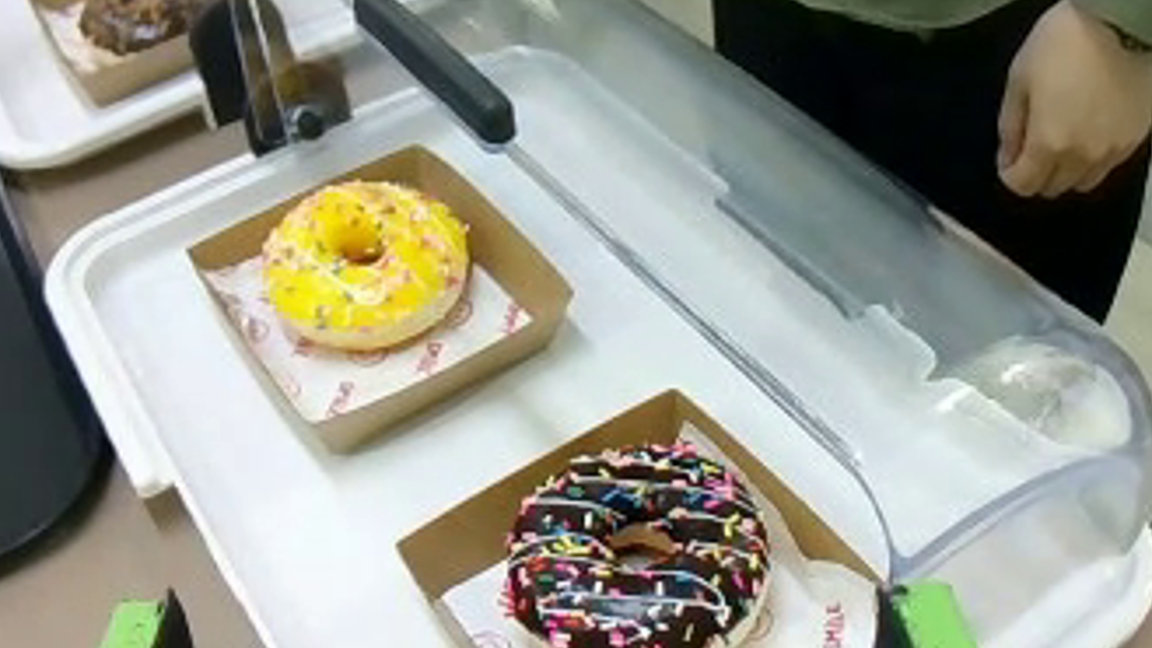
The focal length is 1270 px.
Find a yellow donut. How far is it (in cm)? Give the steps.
Location: (369, 264)
Opposite edges: (264, 266), (467, 266)
Size in pixels = 467 - 264 = 203 px
Actual size ≈ 9.2 cm
Distance = focal length · actual size / size in pixels = 1270 · 9.2 / 203 = 57.6 cm
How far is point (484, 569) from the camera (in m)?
0.465
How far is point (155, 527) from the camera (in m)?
0.497
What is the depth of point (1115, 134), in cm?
56.5
